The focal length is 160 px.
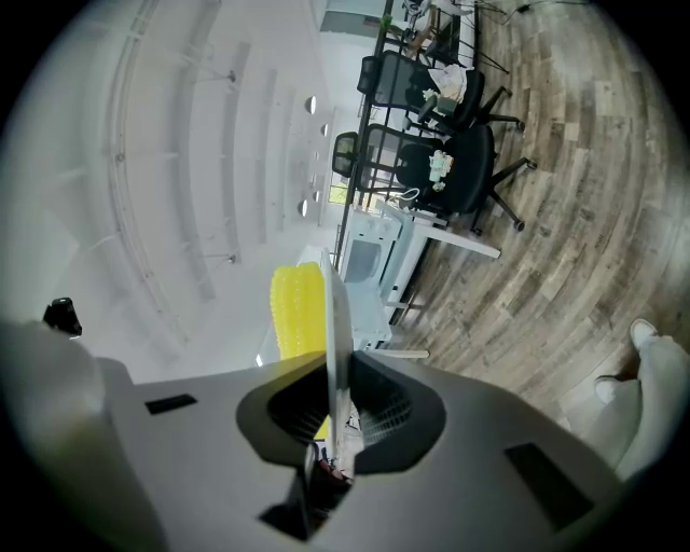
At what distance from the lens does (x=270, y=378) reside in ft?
0.201

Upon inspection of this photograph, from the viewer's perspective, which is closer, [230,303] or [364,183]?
[364,183]

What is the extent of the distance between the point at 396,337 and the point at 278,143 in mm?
5981

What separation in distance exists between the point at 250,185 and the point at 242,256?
6.289 feet

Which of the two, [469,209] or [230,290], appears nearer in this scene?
[469,209]

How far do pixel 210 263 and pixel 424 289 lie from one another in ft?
12.938

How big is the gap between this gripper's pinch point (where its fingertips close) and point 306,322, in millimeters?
28

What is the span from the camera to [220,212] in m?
2.983

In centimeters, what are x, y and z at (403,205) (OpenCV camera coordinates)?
(31.0, -36.5, 79.9)

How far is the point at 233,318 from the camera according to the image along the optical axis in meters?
2.934

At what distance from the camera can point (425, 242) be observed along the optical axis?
1756 mm

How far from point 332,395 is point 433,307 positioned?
172.6 centimetres

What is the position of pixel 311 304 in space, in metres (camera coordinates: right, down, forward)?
(-0.024, 0.021, 0.110)

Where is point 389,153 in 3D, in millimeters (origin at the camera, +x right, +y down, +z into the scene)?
(325, -883, 1011)

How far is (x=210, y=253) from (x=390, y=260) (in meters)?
3.732

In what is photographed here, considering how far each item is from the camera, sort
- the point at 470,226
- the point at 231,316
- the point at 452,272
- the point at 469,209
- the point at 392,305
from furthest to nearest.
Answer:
the point at 231,316
the point at 392,305
the point at 452,272
the point at 470,226
the point at 469,209

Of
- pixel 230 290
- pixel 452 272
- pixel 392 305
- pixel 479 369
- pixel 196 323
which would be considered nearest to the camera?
pixel 479 369

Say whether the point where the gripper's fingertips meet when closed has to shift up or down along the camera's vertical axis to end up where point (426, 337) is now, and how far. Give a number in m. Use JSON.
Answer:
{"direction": "down", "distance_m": 0.623}

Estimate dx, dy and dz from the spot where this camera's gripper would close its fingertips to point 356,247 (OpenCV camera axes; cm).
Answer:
(6.7, -19.8, 77.3)

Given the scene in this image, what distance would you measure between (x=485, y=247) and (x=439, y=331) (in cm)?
90.5

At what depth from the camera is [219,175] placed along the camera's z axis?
2.612 m

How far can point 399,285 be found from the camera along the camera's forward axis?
2173 mm

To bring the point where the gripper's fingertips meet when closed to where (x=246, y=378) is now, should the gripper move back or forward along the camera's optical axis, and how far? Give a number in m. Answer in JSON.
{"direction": "back", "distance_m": 0.049}

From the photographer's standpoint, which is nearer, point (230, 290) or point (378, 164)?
point (378, 164)

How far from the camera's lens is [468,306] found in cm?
108.5

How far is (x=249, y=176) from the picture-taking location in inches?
137.27

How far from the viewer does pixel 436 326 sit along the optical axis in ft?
4.702
